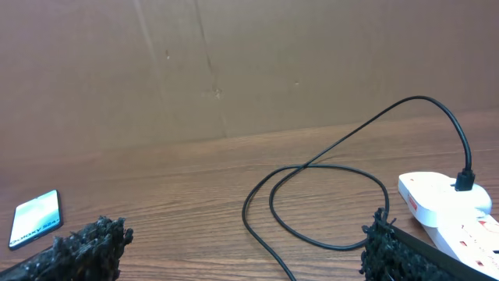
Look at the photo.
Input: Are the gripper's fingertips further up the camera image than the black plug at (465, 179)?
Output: no
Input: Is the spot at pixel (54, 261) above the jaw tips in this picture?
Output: no
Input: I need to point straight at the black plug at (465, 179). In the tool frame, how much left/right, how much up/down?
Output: right: 9 inches and down: 3 inches
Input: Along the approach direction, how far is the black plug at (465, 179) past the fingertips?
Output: 6 inches
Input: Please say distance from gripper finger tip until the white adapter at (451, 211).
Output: 11 inches
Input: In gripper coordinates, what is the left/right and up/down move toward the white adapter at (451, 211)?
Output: right: 8 inches and down: 4 inches
